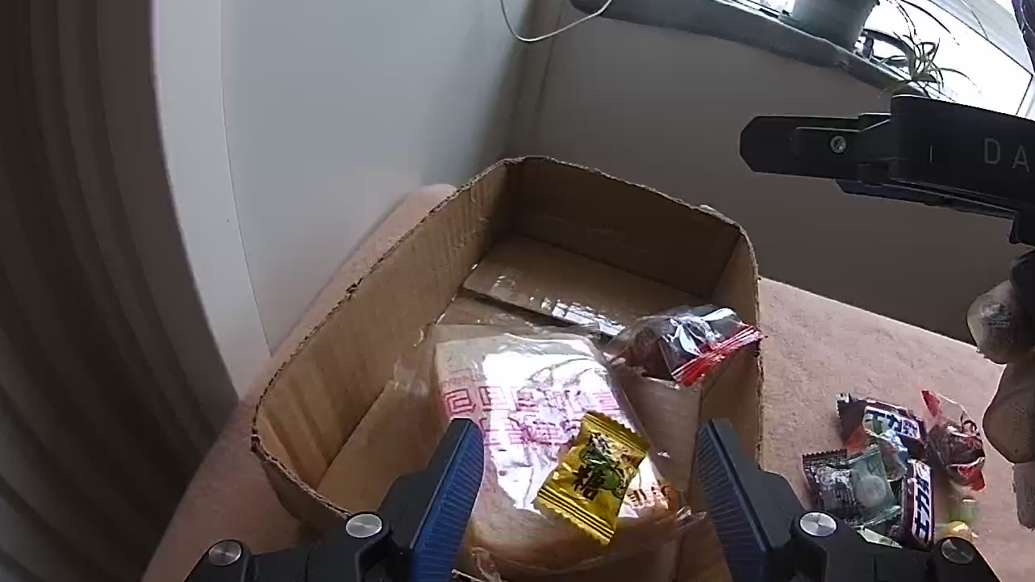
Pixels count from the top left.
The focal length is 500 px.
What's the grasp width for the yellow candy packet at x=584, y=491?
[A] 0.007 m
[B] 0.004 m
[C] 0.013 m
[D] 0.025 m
[D]
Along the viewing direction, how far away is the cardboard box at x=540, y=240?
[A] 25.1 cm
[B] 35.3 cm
[B]
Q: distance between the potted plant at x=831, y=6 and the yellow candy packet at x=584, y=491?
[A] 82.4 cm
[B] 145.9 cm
[A]
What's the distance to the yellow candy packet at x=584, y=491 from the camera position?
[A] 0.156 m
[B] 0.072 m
[A]
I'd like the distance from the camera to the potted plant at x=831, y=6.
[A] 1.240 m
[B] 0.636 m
[B]
